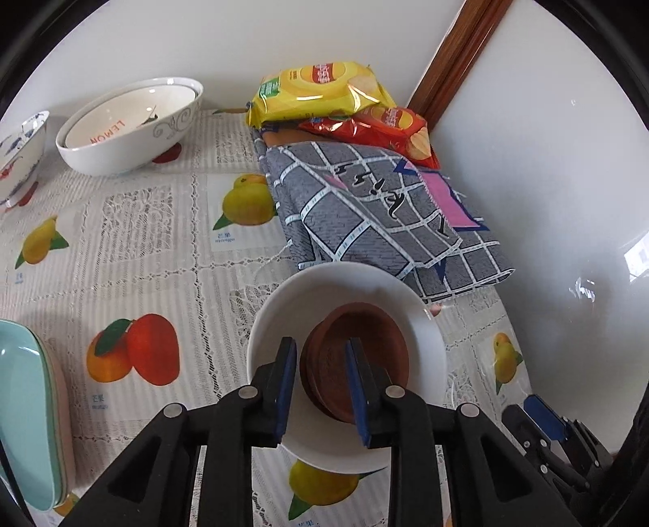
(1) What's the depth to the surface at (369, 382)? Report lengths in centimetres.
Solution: That's 8.3 centimetres.
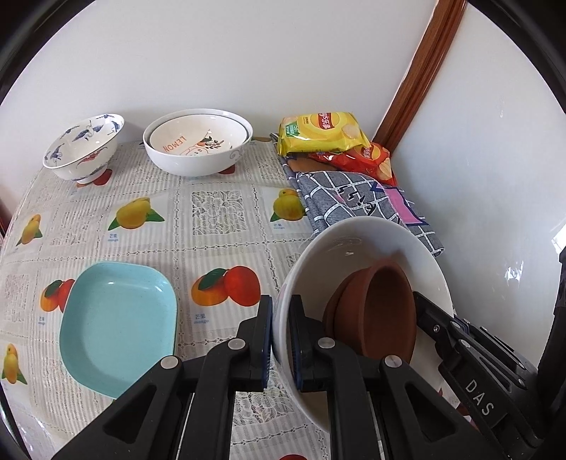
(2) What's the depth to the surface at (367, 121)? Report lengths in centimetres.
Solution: That's 52.3 centimetres.
